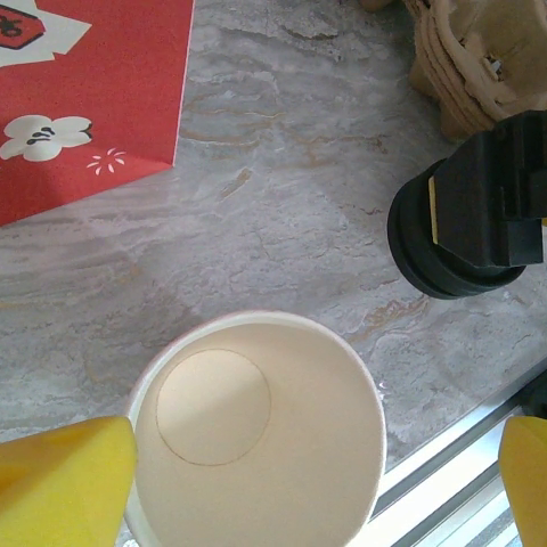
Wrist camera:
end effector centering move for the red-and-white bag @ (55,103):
left 0.09 m; up 0.06 m
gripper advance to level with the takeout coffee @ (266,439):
0.11 m
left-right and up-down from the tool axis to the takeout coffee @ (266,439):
left 0.03 m; down 0.11 m
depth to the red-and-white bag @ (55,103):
0.15 m
